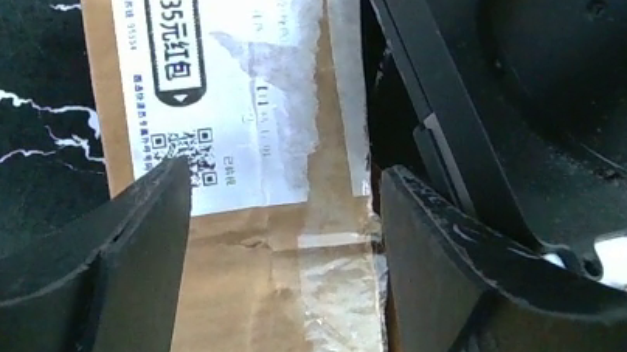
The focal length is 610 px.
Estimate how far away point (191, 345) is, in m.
0.169
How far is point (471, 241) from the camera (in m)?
0.096
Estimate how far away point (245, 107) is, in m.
0.159
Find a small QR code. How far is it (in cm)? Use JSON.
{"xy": [193, 143], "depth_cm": 15.7}
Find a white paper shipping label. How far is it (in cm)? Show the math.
Position in the image: (218, 2)
Opposite edges: (121, 74), (314, 61)
Apparent span = sqrt((314 - 121)^2 + (74 - 61)^2) = 193 px
Real span: about 5.0 cm
Depth = focal length * real span / apparent span = 610 * 5.0 / 193 = 15.8 cm
